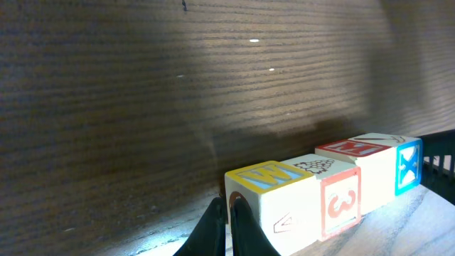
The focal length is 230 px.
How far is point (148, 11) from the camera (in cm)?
9.6
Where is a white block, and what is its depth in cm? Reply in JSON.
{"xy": [337, 173], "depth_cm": 10.4}
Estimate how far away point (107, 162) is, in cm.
9.1
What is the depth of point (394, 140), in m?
0.137
